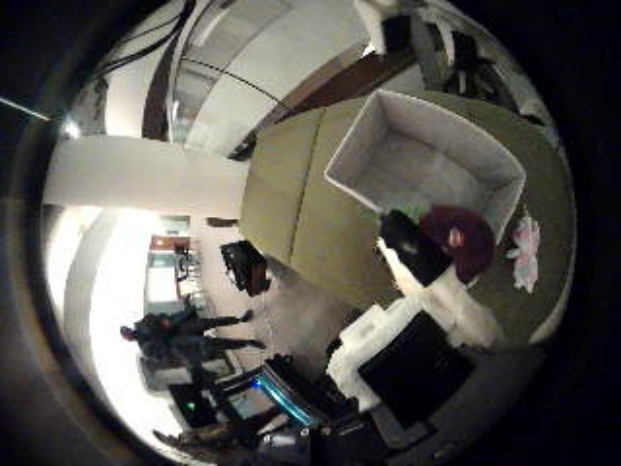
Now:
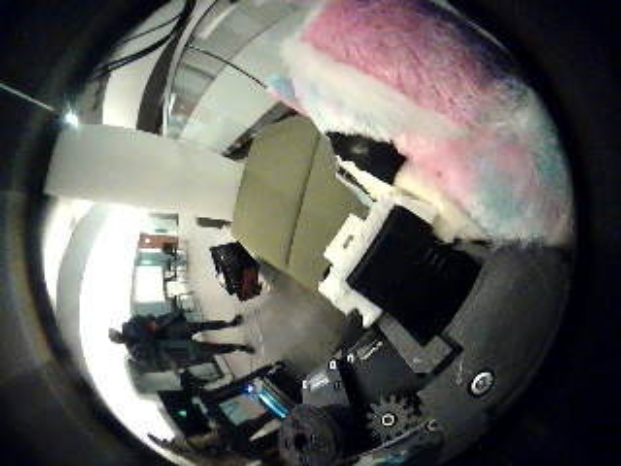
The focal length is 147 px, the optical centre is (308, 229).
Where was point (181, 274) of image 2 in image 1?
[193, 274]
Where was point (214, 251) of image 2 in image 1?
[224, 249]
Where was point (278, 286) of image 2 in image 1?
[286, 282]
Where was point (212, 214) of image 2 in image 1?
[220, 214]
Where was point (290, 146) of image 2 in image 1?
[290, 147]
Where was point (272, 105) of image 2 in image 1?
[273, 106]
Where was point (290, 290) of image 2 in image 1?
[297, 285]
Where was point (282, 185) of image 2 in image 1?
[284, 185]
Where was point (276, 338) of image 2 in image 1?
[285, 333]
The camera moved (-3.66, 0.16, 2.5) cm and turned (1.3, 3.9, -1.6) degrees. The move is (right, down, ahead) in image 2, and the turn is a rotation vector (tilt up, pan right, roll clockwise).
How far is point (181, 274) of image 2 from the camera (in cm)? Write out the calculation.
In image 1: (193, 274)
Lens distortion: too large to triangulate
Depth ≈ 393.9 cm
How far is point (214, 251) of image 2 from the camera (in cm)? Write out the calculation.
In image 1: (224, 249)
Lens distortion: too large to triangulate
Depth ≈ 103.2 cm
